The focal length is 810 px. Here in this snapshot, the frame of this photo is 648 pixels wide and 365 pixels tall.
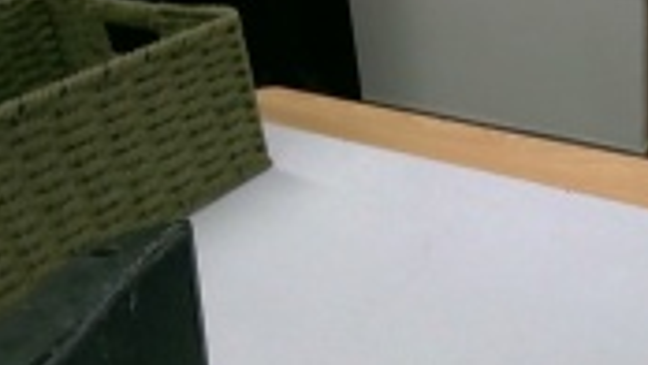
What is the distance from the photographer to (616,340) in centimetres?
38.3

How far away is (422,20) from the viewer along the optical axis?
184.9 centimetres

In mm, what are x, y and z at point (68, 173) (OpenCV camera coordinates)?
(-147, -5, 519)

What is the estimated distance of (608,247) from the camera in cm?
45.2

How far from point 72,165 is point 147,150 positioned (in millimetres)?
50

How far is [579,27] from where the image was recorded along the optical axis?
5.165 feet

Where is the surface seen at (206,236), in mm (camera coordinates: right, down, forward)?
(-74, 36, 560)

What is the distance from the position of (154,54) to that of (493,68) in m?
1.334

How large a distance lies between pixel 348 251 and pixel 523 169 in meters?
0.165

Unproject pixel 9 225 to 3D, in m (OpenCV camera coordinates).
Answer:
(-0.174, 0.025, 0.499)

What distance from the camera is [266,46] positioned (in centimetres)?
151.8

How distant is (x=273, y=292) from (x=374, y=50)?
156.7 centimetres

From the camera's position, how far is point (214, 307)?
1.591ft

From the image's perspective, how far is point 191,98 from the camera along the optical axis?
569 mm

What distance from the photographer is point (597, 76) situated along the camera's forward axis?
5.231 feet

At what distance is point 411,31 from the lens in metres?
1.886

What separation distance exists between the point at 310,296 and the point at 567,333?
15.1 cm

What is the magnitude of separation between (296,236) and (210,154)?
9.7 centimetres
